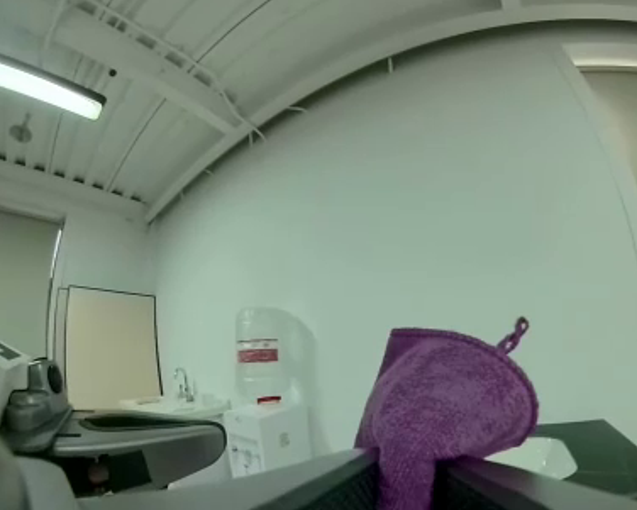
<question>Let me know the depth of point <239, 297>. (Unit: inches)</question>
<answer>68.6</answer>
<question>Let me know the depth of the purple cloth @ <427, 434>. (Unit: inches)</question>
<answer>2.8</answer>
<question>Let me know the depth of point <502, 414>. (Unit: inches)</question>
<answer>2.6</answer>
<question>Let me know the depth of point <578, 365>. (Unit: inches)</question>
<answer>19.7</answer>
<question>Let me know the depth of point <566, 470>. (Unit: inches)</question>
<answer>10.7</answer>
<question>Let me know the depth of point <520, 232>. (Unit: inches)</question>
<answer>29.9</answer>
